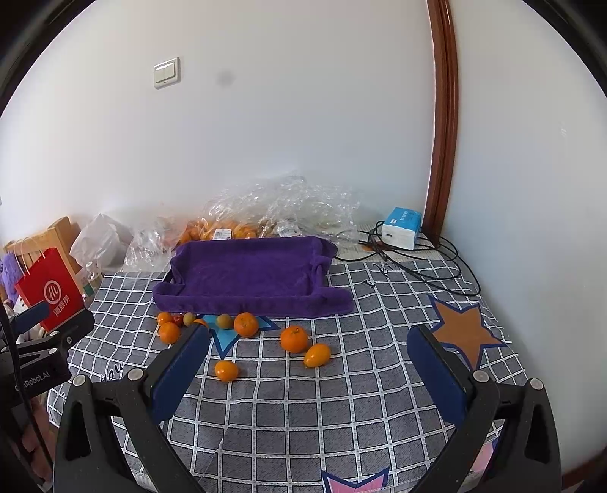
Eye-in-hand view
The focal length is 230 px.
[request] Find the distance between the desk seen at (342, 417) and point (403, 201). Measure in millimetres. Number only.
[reply] 638
[request] How far into the scene is the desk seen at (342, 417), counting from the camera? Measure in millimetres. Number only.
[reply] 246
[request] Depth estimate for point (178, 330), please. Measure in millimetres. Number only.
[reply] 342
[request] Straight-line distance, point (283, 385) to point (299, 269)? Measure in millimetres. Number only.
[reply] 261
[request] distance from camera to point (272, 424)? Measure in millimetres. Number only.
[reply] 239
[request] What's the z-distance of point (371, 62) from the camera? Measure in millimetres. Number only.
[reply] 453
